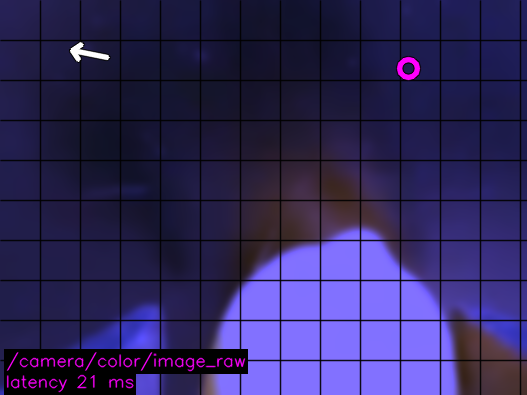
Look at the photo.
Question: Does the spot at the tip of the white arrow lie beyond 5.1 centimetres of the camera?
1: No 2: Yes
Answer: 2

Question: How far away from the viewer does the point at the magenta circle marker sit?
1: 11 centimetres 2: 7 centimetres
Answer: 1

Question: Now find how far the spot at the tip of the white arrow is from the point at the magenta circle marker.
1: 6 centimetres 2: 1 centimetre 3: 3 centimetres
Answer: 1

